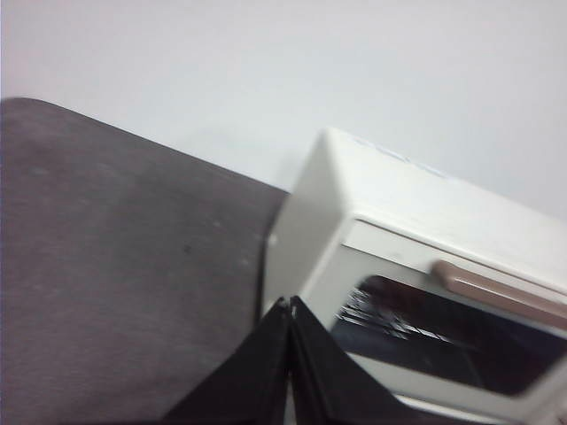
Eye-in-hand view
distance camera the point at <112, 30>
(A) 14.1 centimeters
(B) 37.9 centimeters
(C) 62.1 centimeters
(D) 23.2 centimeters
(C) 62.1 centimeters
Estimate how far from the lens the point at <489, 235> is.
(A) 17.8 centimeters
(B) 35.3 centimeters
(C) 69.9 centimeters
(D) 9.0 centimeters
(B) 35.3 centimeters
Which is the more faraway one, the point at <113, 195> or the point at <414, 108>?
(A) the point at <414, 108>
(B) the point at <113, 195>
(A) the point at <414, 108>
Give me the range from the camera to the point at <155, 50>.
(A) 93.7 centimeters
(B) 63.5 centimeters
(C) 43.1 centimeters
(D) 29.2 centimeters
(B) 63.5 centimeters
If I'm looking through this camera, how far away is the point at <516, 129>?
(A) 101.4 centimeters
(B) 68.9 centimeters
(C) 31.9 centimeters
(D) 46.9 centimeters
(B) 68.9 centimeters
